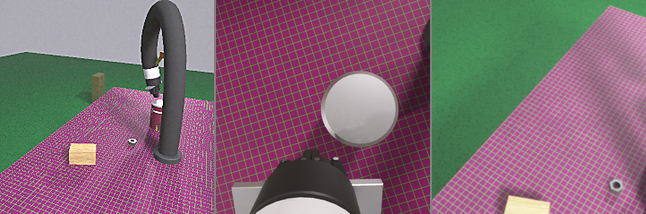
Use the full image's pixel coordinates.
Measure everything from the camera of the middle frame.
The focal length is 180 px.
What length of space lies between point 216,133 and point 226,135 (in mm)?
18

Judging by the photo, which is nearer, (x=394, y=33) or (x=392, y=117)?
(x=392, y=117)

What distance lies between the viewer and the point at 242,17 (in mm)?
301

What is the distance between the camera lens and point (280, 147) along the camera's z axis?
0.282m

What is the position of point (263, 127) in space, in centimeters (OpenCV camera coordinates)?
(-9.5, 3.3, 28.6)

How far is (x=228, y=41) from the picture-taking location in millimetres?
300

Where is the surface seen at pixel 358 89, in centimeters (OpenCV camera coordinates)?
(3.4, -1.7, 17.0)

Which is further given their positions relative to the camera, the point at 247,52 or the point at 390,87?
the point at 247,52

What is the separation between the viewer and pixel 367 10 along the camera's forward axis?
0.287 m

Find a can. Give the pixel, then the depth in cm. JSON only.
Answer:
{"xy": [359, 109], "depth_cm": 16.9}

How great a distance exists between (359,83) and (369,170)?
0.159 m

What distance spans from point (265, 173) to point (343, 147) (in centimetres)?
12.9

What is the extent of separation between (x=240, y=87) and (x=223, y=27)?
0.107 m

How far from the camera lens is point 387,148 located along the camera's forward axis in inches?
10.68

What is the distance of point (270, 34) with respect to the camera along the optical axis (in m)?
0.296

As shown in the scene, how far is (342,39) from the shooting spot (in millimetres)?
287

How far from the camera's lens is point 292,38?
0.960ft

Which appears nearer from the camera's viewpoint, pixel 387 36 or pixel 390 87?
pixel 390 87
